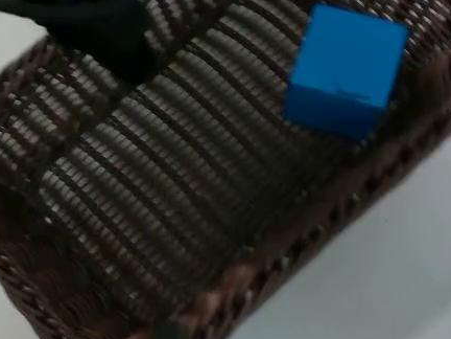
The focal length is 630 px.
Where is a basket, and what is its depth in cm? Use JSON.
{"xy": [123, 208], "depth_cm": 44.6}
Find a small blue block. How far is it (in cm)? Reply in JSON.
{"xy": [351, 51], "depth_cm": 39.3}
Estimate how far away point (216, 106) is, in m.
0.470
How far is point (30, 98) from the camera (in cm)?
43.4
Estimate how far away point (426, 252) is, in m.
0.434
